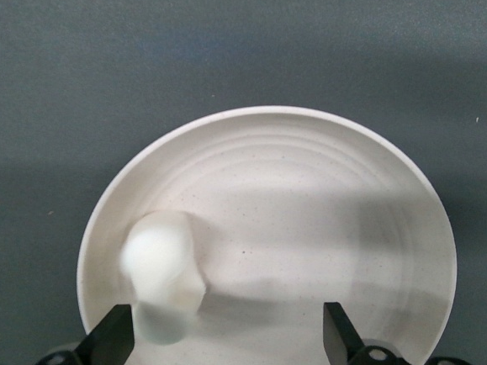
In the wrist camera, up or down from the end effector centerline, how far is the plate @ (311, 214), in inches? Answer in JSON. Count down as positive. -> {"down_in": -2.1}
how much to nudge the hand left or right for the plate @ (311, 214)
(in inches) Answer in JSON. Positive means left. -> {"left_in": -1.8}
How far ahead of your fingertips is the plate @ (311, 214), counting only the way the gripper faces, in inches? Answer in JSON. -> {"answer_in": 1.0}
